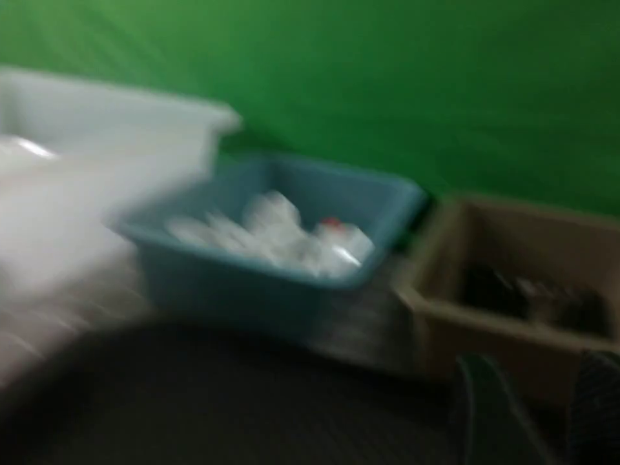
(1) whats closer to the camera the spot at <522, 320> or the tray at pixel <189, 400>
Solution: tray at pixel <189, 400>
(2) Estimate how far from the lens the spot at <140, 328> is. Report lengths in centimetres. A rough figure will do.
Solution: 50
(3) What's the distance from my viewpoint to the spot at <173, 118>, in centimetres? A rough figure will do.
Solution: 75
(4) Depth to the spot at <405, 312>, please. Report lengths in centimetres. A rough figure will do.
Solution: 57
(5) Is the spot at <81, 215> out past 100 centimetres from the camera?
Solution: No
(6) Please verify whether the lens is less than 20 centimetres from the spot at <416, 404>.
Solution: No
